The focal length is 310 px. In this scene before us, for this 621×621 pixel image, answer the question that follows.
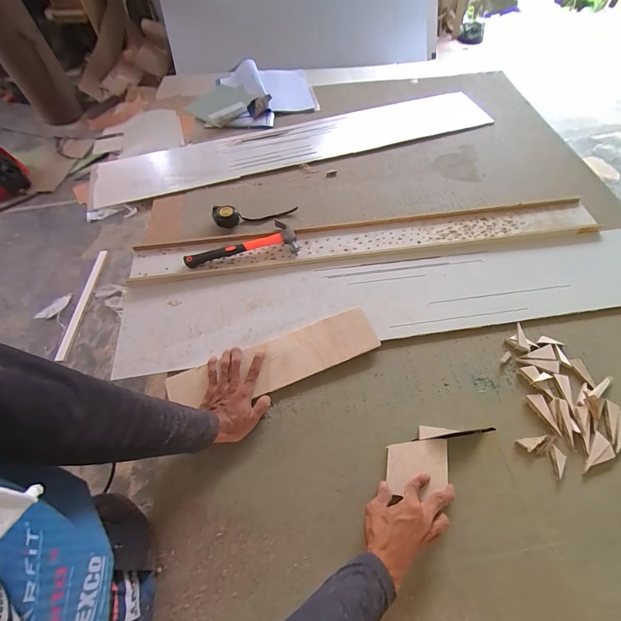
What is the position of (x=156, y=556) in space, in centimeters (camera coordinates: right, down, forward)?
(-23.0, 36.8, 47.1)

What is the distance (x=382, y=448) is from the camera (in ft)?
1.753

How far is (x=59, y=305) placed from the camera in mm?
1638

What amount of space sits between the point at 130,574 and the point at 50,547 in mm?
155

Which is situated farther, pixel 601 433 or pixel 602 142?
pixel 602 142

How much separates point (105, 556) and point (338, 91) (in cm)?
130.9

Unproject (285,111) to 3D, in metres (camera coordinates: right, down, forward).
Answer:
(-0.081, -0.676, 1.067)

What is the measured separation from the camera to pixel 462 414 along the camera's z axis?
560 millimetres

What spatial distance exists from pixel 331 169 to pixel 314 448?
30.34 inches

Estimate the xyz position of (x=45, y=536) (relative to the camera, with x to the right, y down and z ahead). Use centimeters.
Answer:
(-24.1, 20.6, 29.3)

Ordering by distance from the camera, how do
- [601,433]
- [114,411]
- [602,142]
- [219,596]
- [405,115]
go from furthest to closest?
[602,142], [405,115], [601,433], [219,596], [114,411]

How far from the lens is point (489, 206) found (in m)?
0.779

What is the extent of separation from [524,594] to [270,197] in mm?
942

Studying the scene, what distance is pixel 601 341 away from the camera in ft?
1.974

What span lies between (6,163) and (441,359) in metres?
2.673

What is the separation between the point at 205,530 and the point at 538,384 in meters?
0.636

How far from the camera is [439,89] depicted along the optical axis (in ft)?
3.380

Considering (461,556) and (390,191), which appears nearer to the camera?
(461,556)

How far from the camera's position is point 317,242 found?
77.1 centimetres

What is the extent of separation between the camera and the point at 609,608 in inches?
16.18

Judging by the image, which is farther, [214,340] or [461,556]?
[214,340]

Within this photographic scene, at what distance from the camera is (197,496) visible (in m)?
0.523

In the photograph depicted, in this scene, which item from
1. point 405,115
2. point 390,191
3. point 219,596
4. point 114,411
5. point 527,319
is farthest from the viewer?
point 405,115
